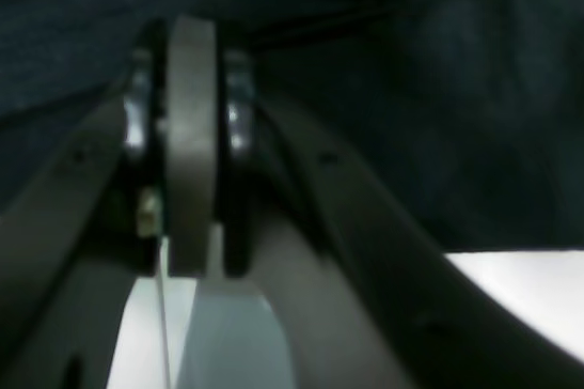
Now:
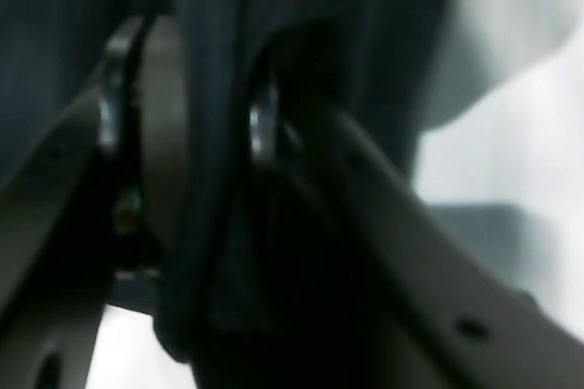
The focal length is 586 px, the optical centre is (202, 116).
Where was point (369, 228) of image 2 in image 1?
on the gripper
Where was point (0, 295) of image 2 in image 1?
on the gripper
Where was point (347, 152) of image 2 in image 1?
on the gripper
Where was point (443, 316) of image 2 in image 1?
on the gripper
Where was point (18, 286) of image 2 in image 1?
on the gripper
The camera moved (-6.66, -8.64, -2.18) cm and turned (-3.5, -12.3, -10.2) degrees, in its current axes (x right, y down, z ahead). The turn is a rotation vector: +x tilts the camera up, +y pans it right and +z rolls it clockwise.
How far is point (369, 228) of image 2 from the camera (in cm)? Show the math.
Match in image 1: it moves with the camera, so can't triangulate
Depth ≈ 7.0 cm
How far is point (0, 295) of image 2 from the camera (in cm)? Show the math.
Match in image 1: it moves with the camera, so can't triangulate
Depth ≈ 6.0 cm
